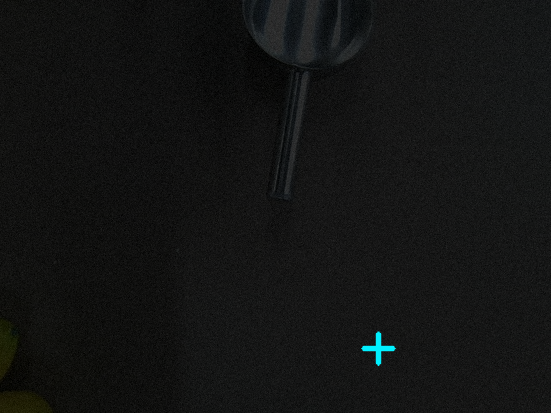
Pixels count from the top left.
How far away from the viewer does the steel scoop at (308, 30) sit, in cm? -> 30.8
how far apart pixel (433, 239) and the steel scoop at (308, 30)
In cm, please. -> 20.1
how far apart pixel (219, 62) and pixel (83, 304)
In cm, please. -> 22.5
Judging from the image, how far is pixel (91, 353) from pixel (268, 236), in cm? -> 17.2
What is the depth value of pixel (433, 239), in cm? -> 34.3
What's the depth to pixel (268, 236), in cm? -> 33.2
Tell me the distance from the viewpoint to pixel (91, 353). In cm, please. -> 32.4
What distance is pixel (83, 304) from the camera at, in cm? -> 32.2
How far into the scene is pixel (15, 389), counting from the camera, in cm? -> 32.0
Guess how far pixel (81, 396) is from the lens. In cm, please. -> 32.4
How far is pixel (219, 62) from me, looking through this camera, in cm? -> 32.5
